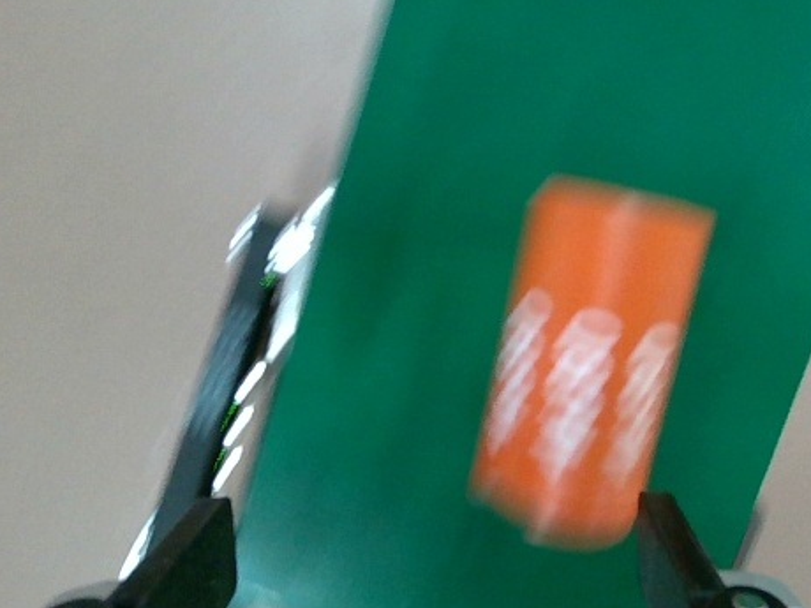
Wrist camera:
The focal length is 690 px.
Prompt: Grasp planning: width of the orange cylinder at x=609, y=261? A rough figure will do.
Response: Approx. 5cm.

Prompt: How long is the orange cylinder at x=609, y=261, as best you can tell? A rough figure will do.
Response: Approx. 11cm.

